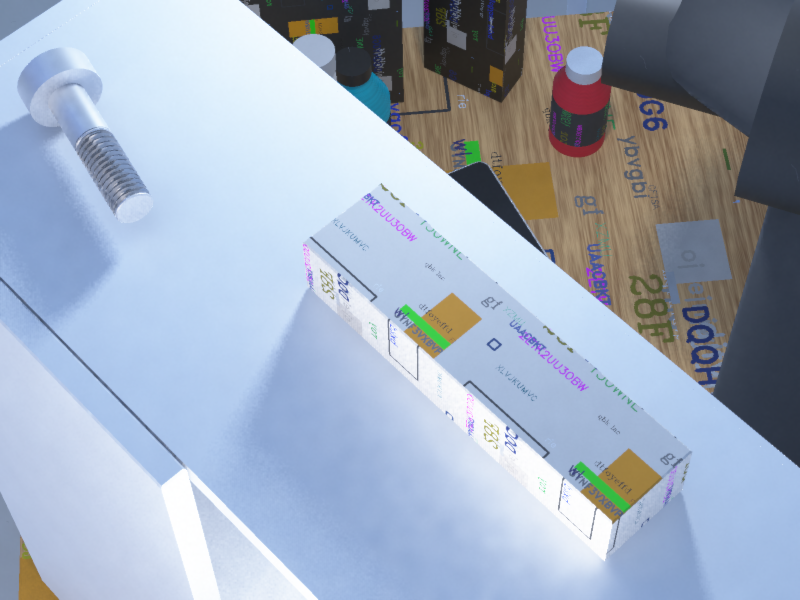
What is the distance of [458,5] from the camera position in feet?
4.772

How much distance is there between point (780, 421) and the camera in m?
0.960

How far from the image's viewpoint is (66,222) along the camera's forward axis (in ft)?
2.729

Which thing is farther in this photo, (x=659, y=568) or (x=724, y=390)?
(x=724, y=390)

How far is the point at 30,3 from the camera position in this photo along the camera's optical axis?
8.672 ft

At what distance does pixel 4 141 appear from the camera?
0.859m

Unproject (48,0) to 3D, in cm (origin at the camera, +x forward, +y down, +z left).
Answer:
(264.6, -45.5, 53.4)

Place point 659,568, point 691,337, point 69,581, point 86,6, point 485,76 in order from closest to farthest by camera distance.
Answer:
point 659,568 < point 86,6 < point 69,581 < point 691,337 < point 485,76

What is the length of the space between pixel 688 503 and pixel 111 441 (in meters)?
0.255

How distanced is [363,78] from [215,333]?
0.596 meters

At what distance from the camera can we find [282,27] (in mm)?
1429

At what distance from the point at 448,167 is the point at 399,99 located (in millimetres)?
82

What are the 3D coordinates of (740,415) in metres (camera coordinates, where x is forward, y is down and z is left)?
(0.976, 0.065, -0.191)

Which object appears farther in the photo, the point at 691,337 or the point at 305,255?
the point at 691,337

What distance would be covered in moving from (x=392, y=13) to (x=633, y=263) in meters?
0.285

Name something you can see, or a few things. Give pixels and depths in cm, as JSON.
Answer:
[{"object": "box", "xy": [496, 370], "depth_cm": 74.1}, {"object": "bottle", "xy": [579, 104], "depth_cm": 143.5}]

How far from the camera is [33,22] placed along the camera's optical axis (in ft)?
2.950

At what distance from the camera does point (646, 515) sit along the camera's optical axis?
73.4 cm
